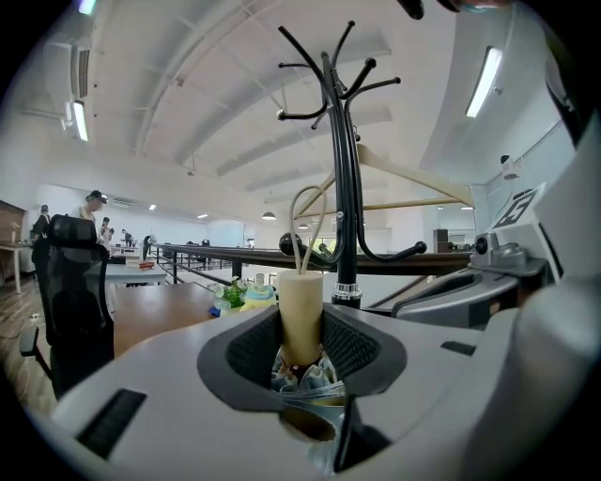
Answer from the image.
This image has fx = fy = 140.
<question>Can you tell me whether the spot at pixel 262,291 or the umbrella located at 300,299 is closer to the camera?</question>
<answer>umbrella located at 300,299</answer>
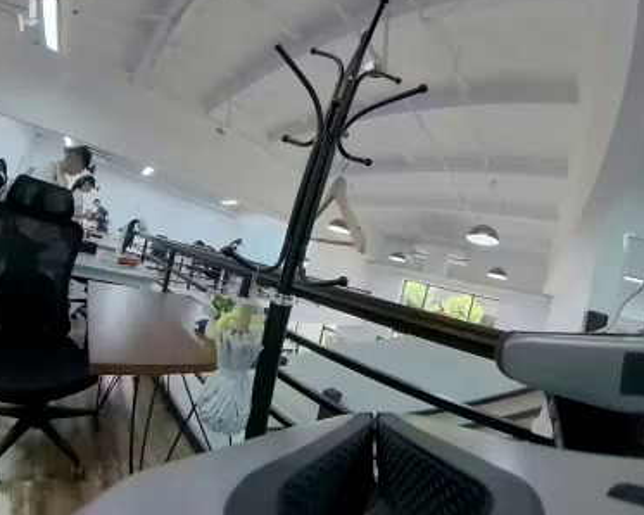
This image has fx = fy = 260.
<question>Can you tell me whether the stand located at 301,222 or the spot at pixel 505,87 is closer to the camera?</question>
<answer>stand located at 301,222</answer>
